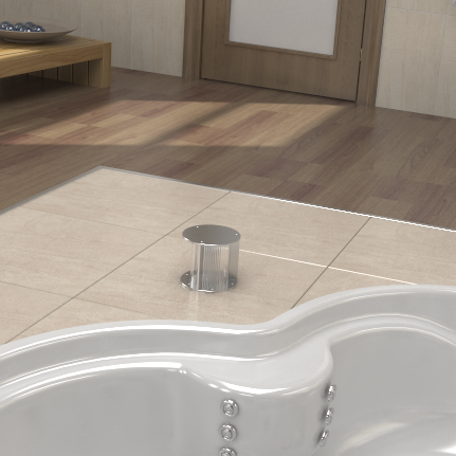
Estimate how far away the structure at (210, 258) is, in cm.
244.9
